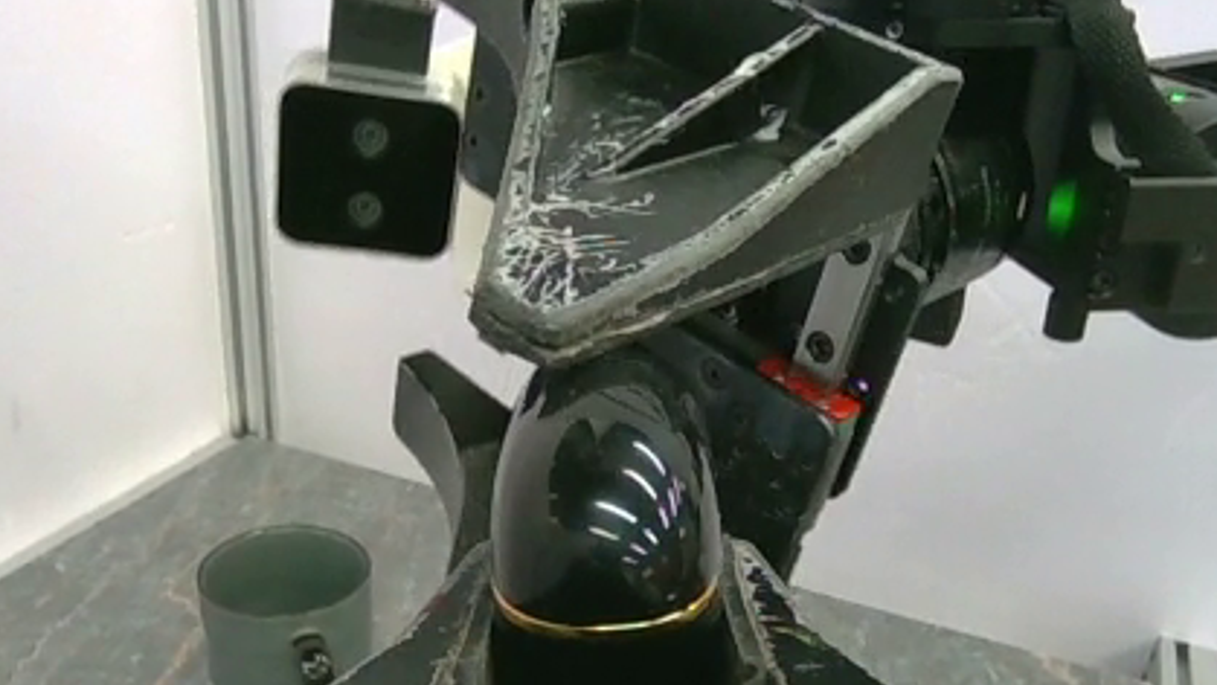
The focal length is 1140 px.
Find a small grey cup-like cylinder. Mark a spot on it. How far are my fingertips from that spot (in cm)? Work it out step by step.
Where the fingertips would meet: pixel (619, 570), depth ~ 14.9 cm
Small grey cup-like cylinder: pixel (283, 590), depth ~ 62.8 cm
Ahead = object depth - fingertip depth = 62.8 - 14.9 = 47.9 cm
Right of the fingertips ~ -19.1 cm
Down from the fingertips ~ 7.1 cm
Distance = sqrt(ahead**2 + right**2 + down**2) = sqrt(47.9**2 + (-19.1)**2 + 7.1**2) = 52.1 cm
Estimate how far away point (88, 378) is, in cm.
80.6
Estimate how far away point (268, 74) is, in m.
0.847
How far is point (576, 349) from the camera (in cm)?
12.4
